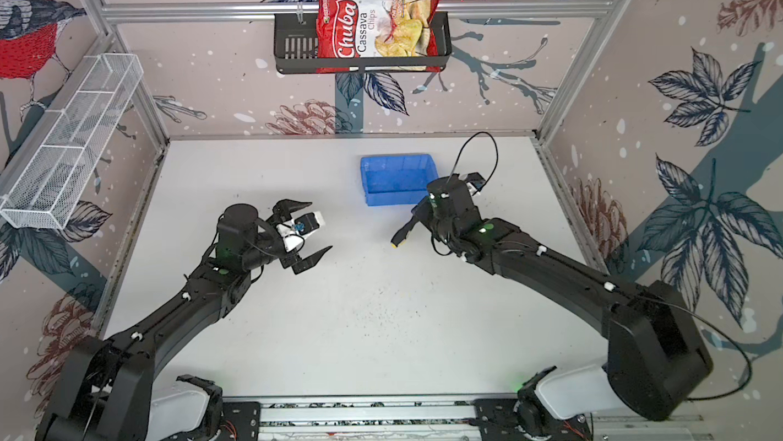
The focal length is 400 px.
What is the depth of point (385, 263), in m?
0.97
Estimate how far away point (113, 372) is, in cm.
45.5
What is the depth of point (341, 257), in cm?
97.9
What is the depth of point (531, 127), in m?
1.26
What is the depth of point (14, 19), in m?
0.73
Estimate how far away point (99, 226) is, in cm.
96.9
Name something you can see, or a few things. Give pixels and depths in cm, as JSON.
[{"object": "aluminium mounting rail", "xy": [290, 424], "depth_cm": 75.9}, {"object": "white wire mesh shelf", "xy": [53, 183], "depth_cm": 72.6}, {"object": "blue plastic bin", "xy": [388, 181], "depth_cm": 111.0}, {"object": "red cassava chips bag", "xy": [352, 23], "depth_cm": 89.1}]
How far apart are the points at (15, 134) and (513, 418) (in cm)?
105.2
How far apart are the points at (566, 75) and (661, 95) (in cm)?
31.1
